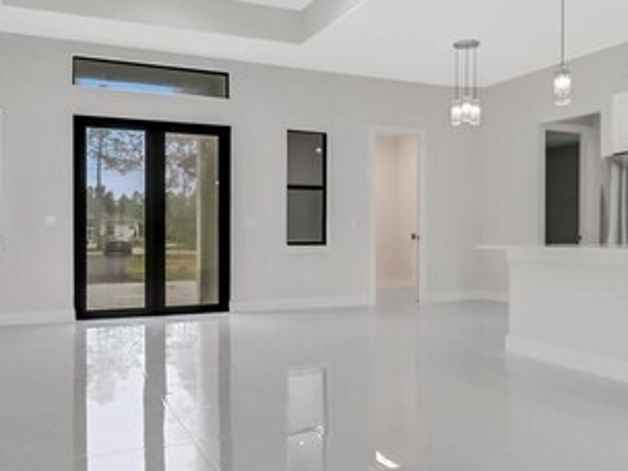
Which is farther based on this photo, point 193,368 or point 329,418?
point 193,368

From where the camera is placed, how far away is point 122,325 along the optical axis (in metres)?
7.62

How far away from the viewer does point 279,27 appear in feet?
26.4

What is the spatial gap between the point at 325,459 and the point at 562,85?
356cm

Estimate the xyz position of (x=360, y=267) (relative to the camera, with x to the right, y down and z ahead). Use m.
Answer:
(0.65, 0.46, 9.69)

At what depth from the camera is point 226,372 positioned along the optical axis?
16.2 ft

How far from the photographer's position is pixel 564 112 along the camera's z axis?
8.93 meters

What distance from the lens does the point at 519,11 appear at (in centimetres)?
702

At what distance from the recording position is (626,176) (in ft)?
24.8

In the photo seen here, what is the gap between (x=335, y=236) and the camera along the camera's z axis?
9513mm

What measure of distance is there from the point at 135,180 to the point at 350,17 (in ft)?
10.4

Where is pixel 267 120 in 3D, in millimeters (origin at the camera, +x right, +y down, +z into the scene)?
(-592, -1453, 9073)

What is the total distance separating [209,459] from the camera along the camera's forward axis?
301cm

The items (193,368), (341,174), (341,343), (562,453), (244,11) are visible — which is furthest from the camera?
(341,174)

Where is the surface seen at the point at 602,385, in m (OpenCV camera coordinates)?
(1.91, 1.00, 4.55)

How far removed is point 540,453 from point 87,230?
20.7ft

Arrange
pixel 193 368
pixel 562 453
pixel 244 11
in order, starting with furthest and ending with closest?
1. pixel 244 11
2. pixel 193 368
3. pixel 562 453

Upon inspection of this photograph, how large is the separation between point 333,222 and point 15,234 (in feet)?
13.0

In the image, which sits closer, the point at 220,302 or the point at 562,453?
the point at 562,453

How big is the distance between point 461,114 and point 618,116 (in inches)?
75.0

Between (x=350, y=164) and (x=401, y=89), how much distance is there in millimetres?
1371

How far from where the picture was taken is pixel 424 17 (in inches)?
283

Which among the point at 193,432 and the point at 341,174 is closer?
the point at 193,432
